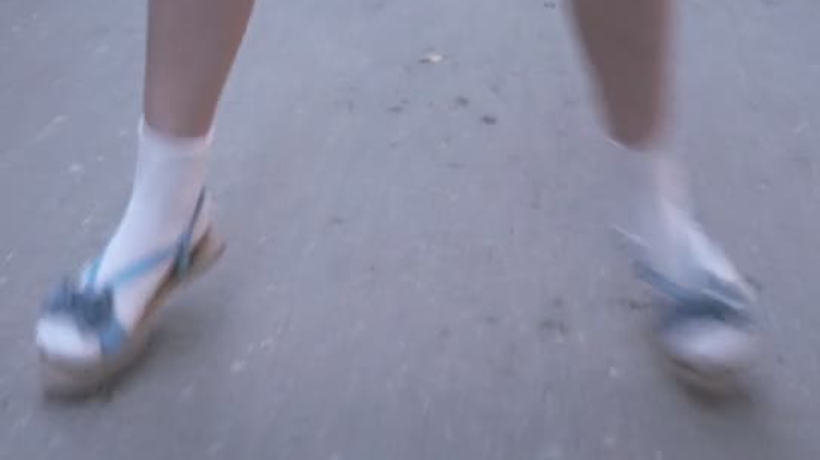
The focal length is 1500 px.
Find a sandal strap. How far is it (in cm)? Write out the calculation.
Pixel: (153, 258)
Edge pixels: (91, 288), (203, 207)
Apparent size = sqrt((203 - 91)^2 + (288 - 207)^2) = 138 px
True size: about 12.1 cm
Distance = focal length * true size / apparent size = 1500 * 12.1 / 138 = 131.5 cm
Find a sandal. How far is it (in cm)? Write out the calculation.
Pixel: (104, 318)
Edge pixels: (43, 385), (212, 230)
Apparent size = sqrt((212 - 43)^2 + (385 - 230)^2) = 229 px
True size: about 19.6 cm
Distance = focal length * true size / apparent size = 1500 * 19.6 / 229 = 128.4 cm
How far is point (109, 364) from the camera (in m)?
1.280
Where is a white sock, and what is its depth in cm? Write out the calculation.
Pixel: (142, 233)
Edge pixels: (73, 356), (203, 136)
Apparent size = sqrt((203 - 73)^2 + (356 - 136)^2) = 256 px
True size: about 22.2 cm
Distance = focal length * true size / apparent size = 1500 * 22.2 / 256 = 130.1 cm
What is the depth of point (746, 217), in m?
1.575
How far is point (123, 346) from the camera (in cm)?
128.5
